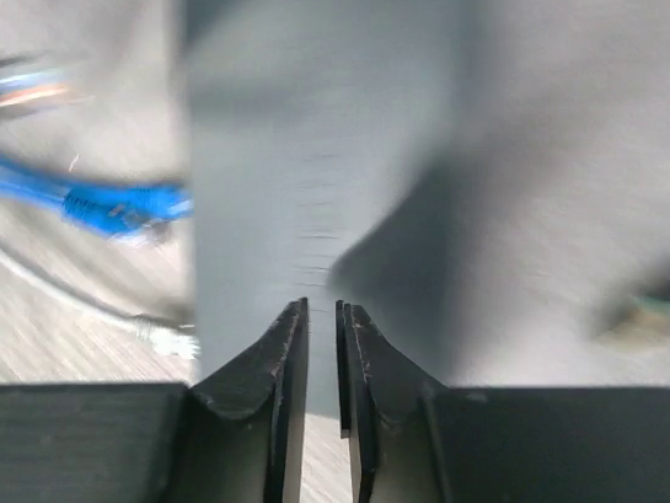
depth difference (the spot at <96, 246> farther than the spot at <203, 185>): 5.5 centimeters
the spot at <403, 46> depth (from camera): 13.3 centimeters
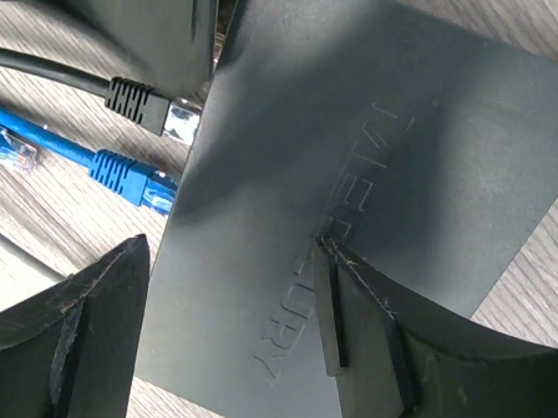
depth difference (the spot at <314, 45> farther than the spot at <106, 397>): 2.5 centimeters
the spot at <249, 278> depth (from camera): 16.1 centimeters
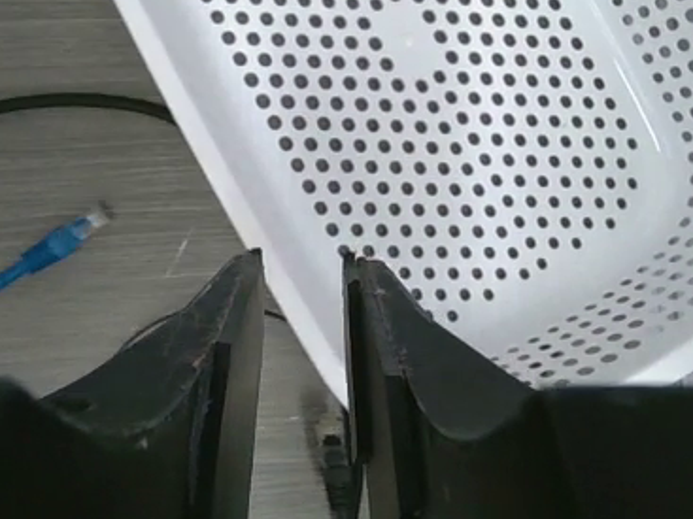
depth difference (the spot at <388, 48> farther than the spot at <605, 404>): 33.3 centimeters
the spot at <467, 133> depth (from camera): 37.5 centimeters
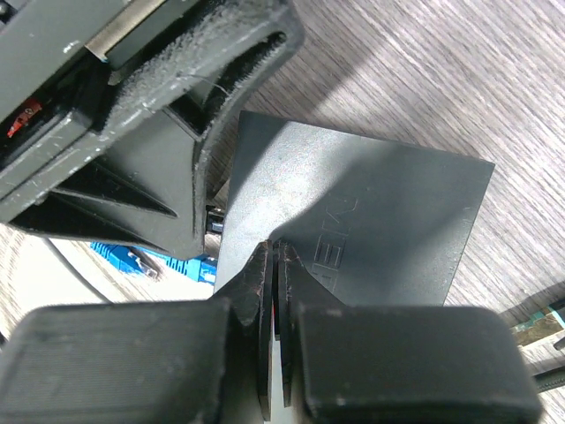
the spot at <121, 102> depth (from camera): 8.1 centimeters
